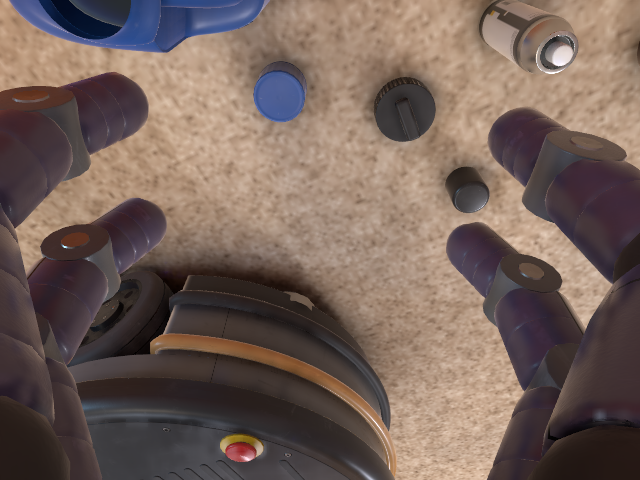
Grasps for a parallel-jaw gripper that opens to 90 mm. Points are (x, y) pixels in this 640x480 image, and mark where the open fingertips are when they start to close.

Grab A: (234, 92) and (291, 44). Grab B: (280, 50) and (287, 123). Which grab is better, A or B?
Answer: B

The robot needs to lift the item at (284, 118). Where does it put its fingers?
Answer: [[248, 76], [313, 99]]

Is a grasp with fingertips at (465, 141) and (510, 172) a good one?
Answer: No

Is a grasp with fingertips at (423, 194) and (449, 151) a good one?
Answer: No

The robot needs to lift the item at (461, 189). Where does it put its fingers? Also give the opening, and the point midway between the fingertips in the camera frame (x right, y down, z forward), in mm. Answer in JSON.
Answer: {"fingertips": [[441, 198], [489, 173]], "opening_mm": 67, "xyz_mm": [188, -70, 569]}

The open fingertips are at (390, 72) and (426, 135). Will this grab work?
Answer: Yes

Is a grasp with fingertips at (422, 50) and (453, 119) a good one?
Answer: No

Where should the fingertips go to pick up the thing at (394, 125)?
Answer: [[367, 125], [439, 89]]

